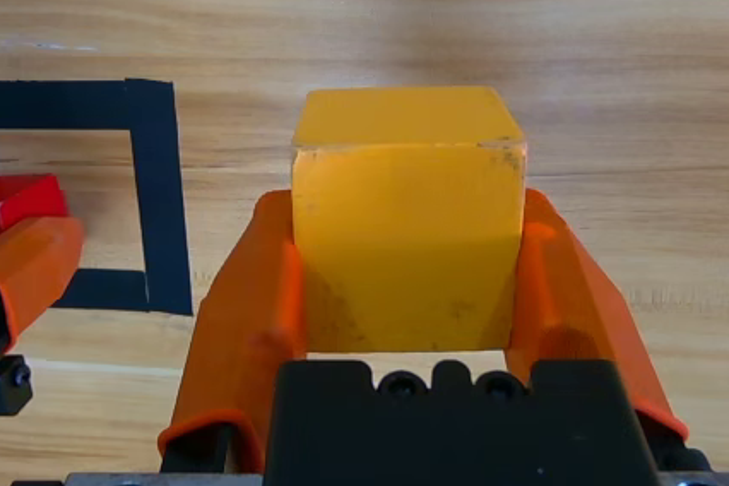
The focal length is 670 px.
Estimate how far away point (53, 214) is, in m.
0.26
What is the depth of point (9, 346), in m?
0.20
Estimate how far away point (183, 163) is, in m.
0.27
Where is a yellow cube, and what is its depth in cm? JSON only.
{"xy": [406, 175], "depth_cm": 11.7}
